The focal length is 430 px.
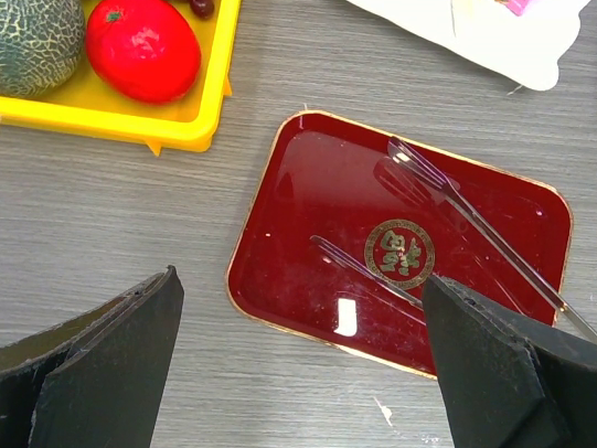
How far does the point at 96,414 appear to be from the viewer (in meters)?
0.089

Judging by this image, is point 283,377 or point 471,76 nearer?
point 283,377

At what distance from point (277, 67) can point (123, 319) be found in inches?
12.21

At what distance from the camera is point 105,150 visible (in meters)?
0.351

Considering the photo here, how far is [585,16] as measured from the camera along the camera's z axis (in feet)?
1.274

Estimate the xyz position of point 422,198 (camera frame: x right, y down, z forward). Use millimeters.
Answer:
(99, -21, 343)

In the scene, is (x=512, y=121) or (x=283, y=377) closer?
(x=283, y=377)

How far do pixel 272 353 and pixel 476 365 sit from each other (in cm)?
23.2

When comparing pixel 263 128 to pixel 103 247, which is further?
pixel 263 128

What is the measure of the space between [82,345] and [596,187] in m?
0.398

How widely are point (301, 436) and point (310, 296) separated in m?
0.100

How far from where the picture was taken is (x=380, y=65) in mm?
373

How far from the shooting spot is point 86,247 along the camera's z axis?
33.3cm

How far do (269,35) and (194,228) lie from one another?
18.0 centimetres

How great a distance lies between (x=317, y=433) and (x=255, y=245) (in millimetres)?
144

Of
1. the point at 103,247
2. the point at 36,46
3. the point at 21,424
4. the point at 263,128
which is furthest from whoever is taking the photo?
the point at 263,128

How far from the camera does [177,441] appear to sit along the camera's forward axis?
303mm

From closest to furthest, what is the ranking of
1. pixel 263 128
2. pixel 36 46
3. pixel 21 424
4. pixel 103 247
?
pixel 21 424, pixel 36 46, pixel 103 247, pixel 263 128

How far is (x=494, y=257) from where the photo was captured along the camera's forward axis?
0.333 meters

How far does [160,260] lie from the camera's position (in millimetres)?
331

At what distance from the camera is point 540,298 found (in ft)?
1.050

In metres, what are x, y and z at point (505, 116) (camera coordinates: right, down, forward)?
(0.177, -0.092, 0.364)

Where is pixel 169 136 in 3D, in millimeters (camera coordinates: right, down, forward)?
(-85, -58, 289)
